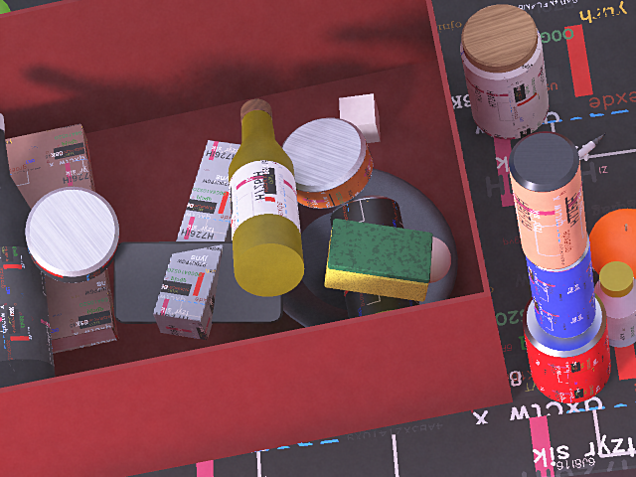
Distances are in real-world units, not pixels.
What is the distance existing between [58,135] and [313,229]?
0.275m

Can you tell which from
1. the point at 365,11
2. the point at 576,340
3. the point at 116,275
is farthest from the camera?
the point at 365,11

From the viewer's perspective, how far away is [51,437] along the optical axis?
1591 millimetres

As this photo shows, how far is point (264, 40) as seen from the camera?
1782 mm

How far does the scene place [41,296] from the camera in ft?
5.367

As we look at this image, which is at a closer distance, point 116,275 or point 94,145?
point 116,275

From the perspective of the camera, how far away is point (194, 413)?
158.6 centimetres

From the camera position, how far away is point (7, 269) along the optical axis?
5.323ft

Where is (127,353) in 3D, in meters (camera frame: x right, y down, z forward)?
(-0.187, 0.113, 1.747)

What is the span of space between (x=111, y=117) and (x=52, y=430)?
41.3 centimetres

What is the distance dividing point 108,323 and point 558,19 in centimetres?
57.2

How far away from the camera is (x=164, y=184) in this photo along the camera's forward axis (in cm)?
183.5

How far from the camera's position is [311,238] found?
1716 millimetres

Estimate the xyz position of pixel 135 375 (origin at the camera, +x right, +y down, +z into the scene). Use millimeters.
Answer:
(-154, 116, 1505)

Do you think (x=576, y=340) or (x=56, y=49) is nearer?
(x=576, y=340)

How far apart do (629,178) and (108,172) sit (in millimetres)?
536

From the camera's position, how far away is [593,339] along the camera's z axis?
1.550 meters
